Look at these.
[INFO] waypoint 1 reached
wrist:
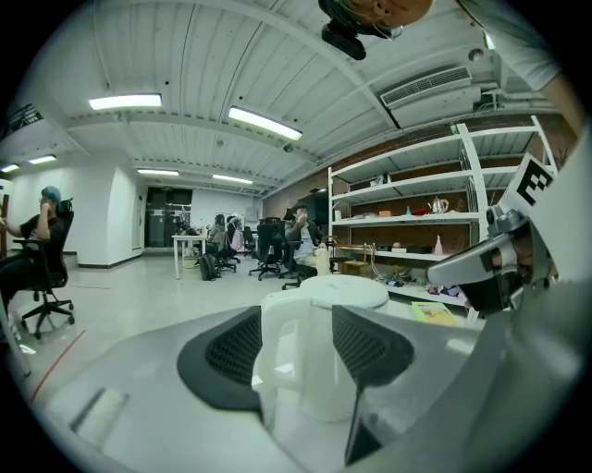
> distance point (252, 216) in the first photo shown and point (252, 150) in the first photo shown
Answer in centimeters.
260cm.
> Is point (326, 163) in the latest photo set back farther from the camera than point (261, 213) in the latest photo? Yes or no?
No.
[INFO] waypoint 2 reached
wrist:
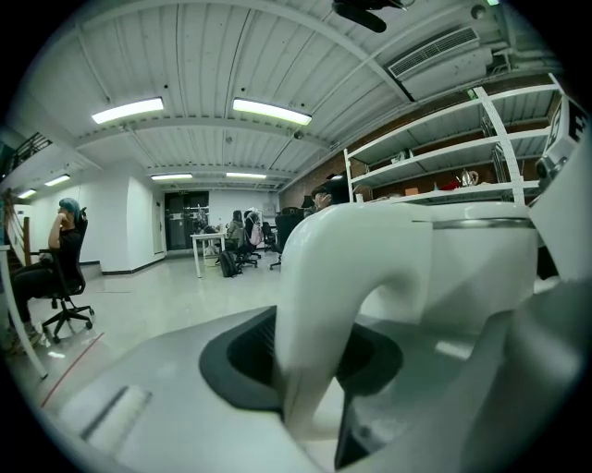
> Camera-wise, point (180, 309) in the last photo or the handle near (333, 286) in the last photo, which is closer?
The handle near (333, 286) in the last photo.
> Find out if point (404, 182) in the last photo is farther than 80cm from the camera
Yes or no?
Yes.
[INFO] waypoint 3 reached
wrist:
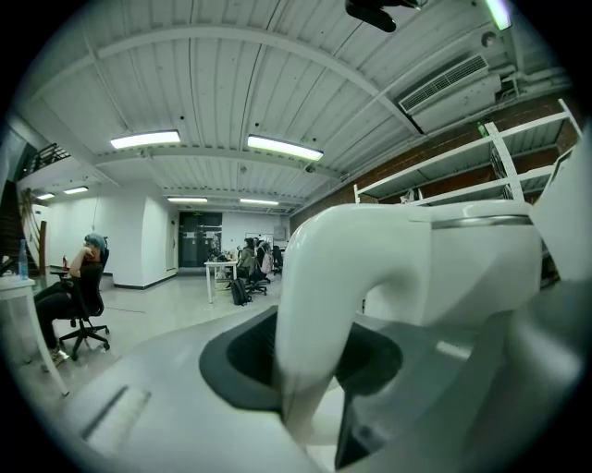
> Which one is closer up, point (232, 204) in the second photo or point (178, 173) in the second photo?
Point (178, 173) in the second photo.
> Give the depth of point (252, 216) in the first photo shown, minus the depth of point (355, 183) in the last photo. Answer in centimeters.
221cm.
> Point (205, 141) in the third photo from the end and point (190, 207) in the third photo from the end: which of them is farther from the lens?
Point (190, 207) in the third photo from the end.
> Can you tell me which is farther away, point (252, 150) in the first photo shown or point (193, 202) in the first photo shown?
Point (193, 202) in the first photo shown.
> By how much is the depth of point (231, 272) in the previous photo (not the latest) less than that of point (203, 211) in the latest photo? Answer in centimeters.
204cm.
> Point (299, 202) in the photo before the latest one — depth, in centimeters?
459cm.
